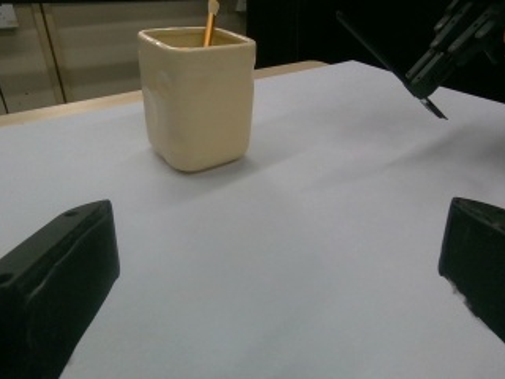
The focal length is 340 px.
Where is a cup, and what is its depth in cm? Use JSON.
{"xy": [198, 98], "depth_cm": 27.0}
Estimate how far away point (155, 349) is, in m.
0.176
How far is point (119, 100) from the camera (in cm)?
50.7
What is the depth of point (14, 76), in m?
1.239
